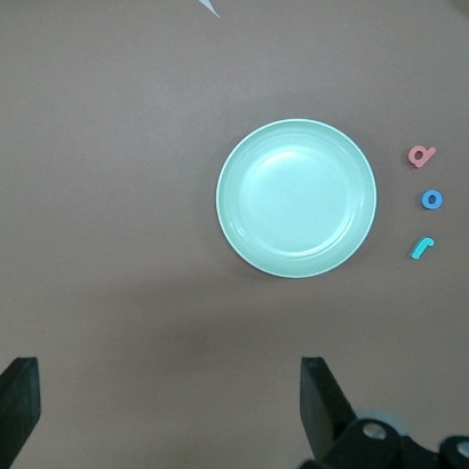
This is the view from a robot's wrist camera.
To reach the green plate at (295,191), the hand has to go right.
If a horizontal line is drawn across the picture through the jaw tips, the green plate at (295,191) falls above it.
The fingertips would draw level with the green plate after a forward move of 40.7 cm.
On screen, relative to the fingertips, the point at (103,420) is lower.
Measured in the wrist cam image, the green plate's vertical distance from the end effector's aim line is 3.7 cm up.
